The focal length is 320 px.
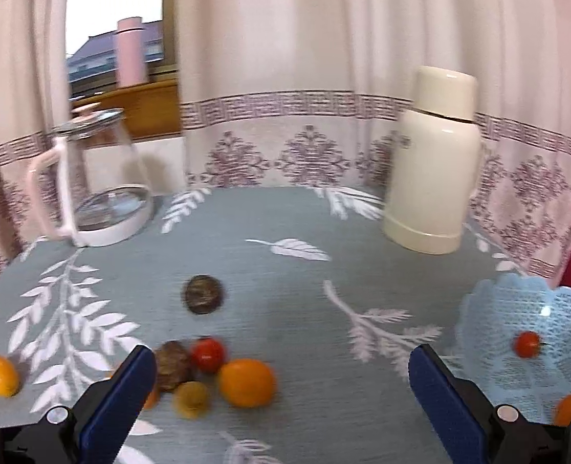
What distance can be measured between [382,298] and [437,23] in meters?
0.569

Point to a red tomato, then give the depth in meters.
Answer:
(208, 354), 0.230 meters

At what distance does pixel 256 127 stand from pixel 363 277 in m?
0.374

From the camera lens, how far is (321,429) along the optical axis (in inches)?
7.53

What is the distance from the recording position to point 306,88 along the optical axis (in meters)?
0.544

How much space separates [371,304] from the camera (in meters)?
0.308

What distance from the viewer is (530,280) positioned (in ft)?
0.834

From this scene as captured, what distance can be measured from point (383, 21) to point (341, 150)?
285mm

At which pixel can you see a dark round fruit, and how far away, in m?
(203, 294), 0.297 m

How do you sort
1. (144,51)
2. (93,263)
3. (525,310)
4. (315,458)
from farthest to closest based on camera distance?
(144,51) → (93,263) → (525,310) → (315,458)

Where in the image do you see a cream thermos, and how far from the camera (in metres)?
[434, 166], 0.358 metres

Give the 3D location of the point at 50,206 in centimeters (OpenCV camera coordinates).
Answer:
(-51.5, -6.9, 55.2)

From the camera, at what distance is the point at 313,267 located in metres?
0.362

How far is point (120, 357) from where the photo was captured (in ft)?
0.798

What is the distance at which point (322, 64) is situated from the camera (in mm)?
518

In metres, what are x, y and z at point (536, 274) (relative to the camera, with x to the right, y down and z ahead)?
(0.795, 0.112, 0.758)

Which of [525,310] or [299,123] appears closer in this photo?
[525,310]

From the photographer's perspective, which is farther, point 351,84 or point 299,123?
point 299,123

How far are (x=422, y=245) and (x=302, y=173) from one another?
301 mm

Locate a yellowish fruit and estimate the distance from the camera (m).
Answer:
(190,399), 0.194 m

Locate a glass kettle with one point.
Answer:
(98, 181)

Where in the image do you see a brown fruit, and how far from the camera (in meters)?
(172, 372), 0.213 meters

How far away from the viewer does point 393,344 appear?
26.0cm
